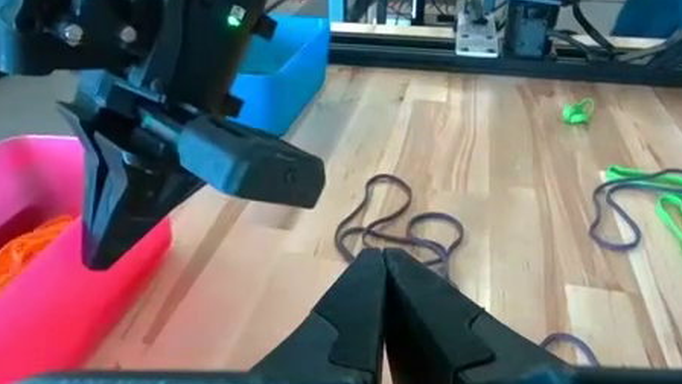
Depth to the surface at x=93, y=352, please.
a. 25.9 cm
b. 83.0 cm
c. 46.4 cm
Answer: a
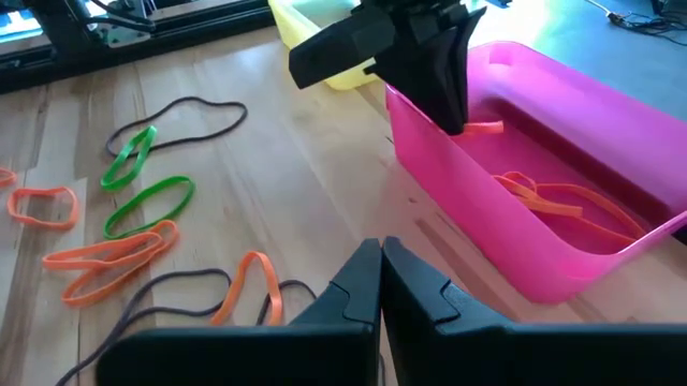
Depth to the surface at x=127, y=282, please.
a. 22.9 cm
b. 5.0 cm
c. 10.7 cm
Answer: a
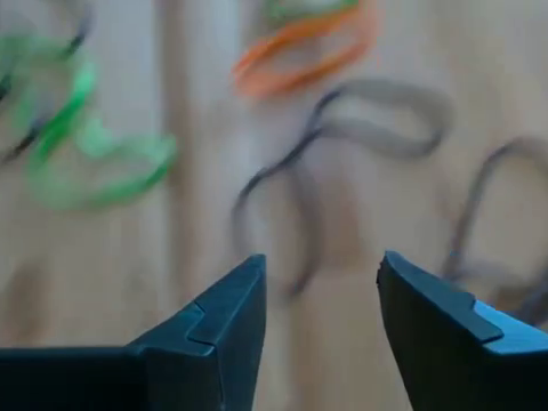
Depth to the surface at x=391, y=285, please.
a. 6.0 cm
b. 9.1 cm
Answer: b
